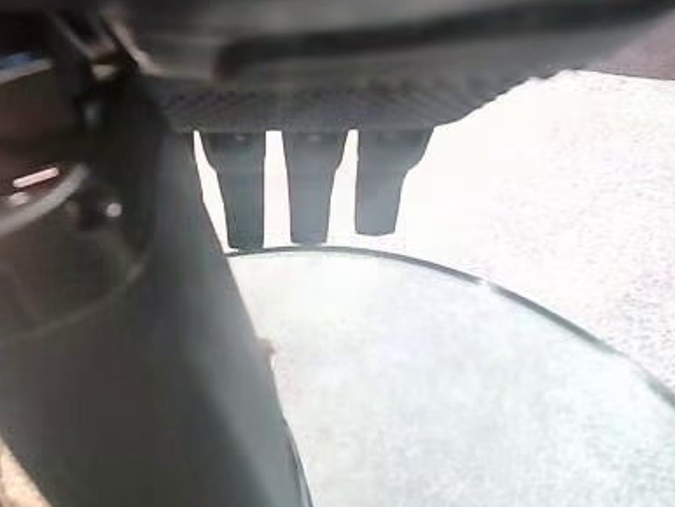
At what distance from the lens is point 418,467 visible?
187 millimetres

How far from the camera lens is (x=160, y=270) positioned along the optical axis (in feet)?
0.212

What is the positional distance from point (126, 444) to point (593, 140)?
799 millimetres

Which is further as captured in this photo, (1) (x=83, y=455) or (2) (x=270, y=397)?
(2) (x=270, y=397)

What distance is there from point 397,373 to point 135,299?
6.23 inches

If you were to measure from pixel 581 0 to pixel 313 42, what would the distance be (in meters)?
0.026

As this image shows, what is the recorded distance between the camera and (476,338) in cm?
20.1

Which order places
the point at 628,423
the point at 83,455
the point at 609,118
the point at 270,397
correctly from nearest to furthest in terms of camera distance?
the point at 83,455
the point at 270,397
the point at 628,423
the point at 609,118

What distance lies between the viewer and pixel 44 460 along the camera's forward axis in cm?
6.9

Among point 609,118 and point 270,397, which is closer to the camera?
point 270,397

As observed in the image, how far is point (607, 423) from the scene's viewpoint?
17.8cm

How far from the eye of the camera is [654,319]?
0.554m

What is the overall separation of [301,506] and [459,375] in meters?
0.110

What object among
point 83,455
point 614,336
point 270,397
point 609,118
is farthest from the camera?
point 609,118

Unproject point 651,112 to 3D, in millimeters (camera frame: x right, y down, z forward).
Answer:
(402, -181, 753)

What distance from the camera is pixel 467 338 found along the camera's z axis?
202 mm

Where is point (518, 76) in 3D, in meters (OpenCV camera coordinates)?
(0.021, -0.021, 0.066)

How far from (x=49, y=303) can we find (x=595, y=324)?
597mm

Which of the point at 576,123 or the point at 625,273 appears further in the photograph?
the point at 576,123

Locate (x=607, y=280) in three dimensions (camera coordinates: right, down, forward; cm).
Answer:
(28.4, 3.0, 60.5)

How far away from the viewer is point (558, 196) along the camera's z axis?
2.352 ft

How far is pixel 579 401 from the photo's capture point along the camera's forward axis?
0.605 ft
